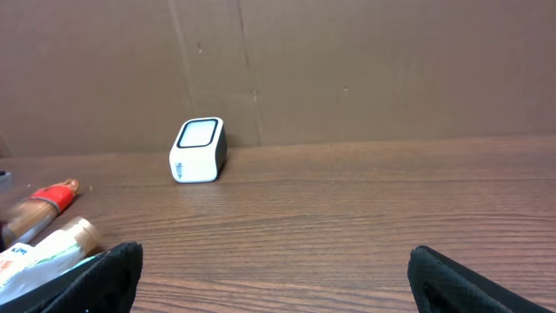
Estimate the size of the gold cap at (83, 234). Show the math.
Physical size: about 4.6 cm
Endpoints: (70, 221), (95, 246)
Size in the image = sqrt((95 - 70)^2 + (246 - 221)^2) = 35 px
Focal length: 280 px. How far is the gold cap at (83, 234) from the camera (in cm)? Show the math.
Distance from the camera = focal length * physical size / size in the image = 280 * 4.6 / 35 = 36.8 cm
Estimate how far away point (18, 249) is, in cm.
32.5
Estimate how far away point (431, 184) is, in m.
0.44
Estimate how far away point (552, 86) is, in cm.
51.6
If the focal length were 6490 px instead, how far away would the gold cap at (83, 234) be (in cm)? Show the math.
Distance from the camera = focal length * physical size / size in the image = 6490 * 4.6 / 35 = 853.0 cm
